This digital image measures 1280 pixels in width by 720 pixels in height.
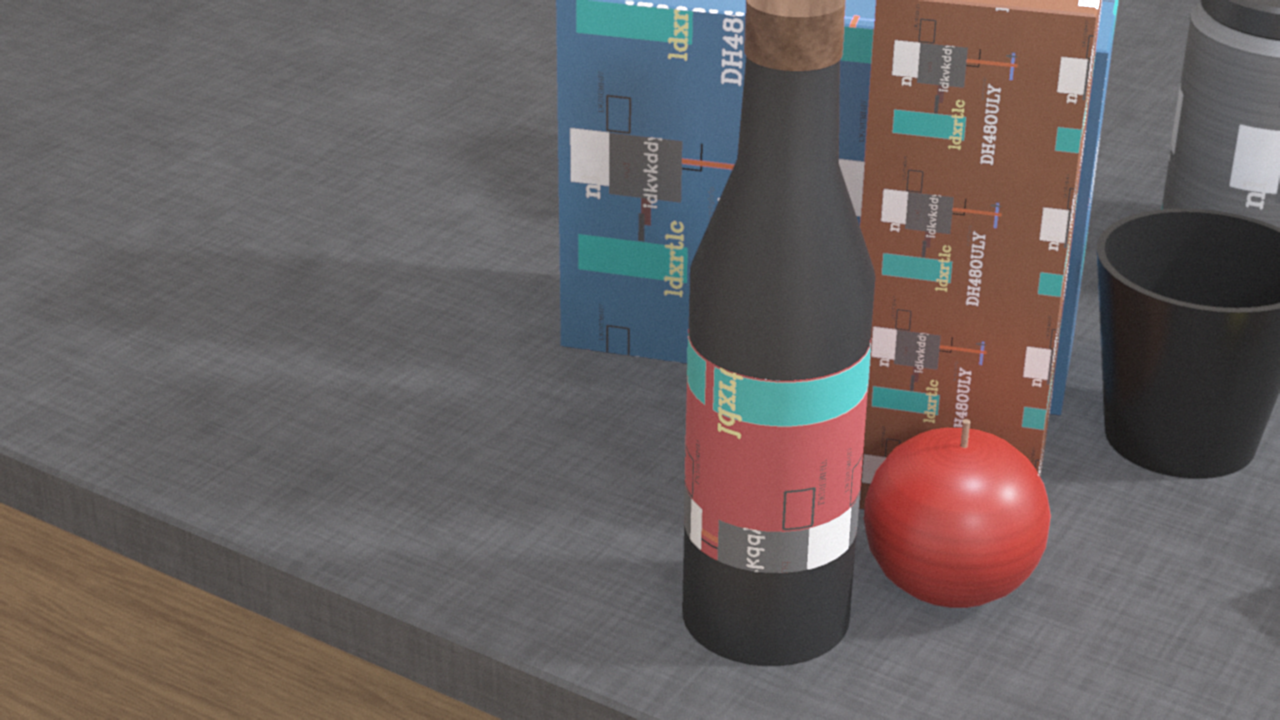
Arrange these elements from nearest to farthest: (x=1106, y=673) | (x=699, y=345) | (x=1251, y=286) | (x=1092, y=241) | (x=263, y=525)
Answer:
(x=699, y=345)
(x=1106, y=673)
(x=263, y=525)
(x=1251, y=286)
(x=1092, y=241)

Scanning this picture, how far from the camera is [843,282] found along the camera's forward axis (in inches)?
25.51

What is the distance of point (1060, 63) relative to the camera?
68.8cm

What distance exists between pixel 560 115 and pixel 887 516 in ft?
0.758

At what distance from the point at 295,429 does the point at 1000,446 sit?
291 mm

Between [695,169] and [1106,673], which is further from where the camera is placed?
[695,169]

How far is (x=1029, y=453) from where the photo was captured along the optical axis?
0.765 meters

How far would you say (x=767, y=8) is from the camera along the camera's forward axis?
24.22 inches

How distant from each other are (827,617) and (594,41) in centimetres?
25.7

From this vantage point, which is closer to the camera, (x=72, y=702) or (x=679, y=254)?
(x=679, y=254)

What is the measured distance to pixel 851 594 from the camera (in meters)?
0.728

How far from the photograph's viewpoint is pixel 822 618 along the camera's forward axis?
710 millimetres

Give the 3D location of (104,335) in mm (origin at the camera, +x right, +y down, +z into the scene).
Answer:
(-235, -11, 907)

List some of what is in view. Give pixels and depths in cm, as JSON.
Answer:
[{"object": "bottle", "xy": [778, 361], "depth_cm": 65.2}]

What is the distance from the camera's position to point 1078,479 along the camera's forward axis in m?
0.815

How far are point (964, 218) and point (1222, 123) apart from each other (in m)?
0.250

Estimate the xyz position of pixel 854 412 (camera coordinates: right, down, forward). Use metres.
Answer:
(0.070, 0.017, 0.676)

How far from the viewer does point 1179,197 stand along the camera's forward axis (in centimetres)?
95.6
